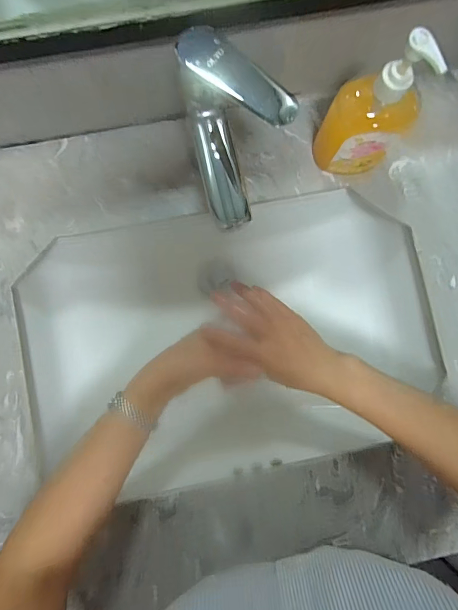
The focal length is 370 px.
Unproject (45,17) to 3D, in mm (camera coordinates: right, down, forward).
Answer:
(-158, -248, 318)

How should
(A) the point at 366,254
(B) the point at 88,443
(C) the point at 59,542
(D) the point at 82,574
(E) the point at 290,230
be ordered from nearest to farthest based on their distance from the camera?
(C) the point at 59,542, (B) the point at 88,443, (D) the point at 82,574, (A) the point at 366,254, (E) the point at 290,230

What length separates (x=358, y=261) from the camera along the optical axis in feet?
1.839

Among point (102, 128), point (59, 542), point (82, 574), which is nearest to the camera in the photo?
point (59, 542)

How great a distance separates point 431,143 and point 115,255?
47.4cm

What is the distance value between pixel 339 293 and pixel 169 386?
1.105 feet

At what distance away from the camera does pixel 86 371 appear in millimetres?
537

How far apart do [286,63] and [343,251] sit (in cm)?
26.7

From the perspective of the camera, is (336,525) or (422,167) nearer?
(336,525)

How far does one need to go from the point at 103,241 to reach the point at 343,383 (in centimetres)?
40.3

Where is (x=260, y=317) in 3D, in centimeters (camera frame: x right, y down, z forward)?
(3.4, 1.4, 39.7)

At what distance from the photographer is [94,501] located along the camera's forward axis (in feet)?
1.060

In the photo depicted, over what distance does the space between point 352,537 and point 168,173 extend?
0.501m

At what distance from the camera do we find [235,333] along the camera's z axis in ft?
1.262

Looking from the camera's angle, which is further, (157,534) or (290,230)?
(290,230)

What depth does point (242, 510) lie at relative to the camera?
0.434m

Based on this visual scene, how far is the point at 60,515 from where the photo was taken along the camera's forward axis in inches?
11.86

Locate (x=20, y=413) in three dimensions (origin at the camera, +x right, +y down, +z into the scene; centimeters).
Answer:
(-24.8, 13.0, 43.1)

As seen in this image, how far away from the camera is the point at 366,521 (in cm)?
43.5

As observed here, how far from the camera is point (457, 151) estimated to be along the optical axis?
48.9 centimetres

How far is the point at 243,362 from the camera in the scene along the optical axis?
381 mm

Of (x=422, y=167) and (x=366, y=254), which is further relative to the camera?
(x=366, y=254)

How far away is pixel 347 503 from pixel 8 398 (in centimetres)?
42.5
